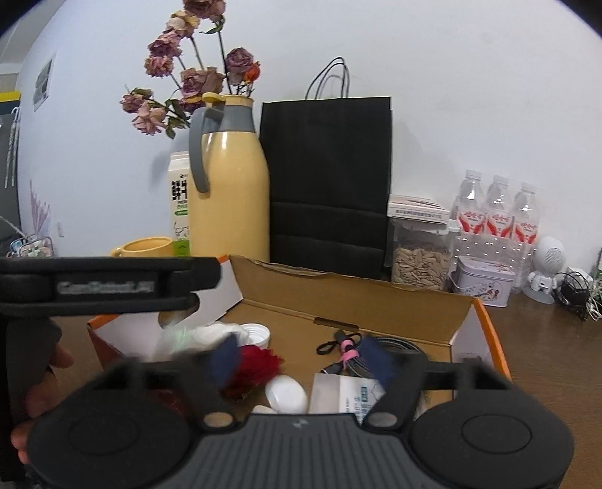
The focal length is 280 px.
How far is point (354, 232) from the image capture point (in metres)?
0.478

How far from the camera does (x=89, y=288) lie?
80 millimetres

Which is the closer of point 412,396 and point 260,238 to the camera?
point 412,396

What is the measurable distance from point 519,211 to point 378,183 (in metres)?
0.303

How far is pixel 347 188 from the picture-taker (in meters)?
0.461

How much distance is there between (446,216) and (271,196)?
1.046 ft

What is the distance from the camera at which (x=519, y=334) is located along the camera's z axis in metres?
0.317

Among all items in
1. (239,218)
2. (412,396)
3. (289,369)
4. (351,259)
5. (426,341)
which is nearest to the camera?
(412,396)

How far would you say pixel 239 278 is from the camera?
0.390 metres

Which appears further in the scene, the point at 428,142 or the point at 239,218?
the point at 428,142

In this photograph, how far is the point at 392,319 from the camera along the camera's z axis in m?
0.320

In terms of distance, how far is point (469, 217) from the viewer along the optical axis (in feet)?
1.476

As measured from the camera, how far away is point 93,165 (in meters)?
0.859

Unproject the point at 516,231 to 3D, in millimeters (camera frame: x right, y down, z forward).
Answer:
(417, -79, 420)

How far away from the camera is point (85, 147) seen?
2.790 feet

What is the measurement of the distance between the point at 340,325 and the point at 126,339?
247 millimetres

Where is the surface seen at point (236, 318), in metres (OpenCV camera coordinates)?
(-0.085, 0.061, 0.357)

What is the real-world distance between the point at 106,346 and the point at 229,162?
30.2 cm

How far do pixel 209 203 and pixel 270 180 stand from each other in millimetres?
164

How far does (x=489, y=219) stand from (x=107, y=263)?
0.564 m

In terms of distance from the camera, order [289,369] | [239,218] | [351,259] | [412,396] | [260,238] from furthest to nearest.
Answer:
1. [351,259]
2. [260,238]
3. [239,218]
4. [289,369]
5. [412,396]

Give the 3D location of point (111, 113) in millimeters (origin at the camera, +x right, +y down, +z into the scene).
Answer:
(-710, -593, 744)
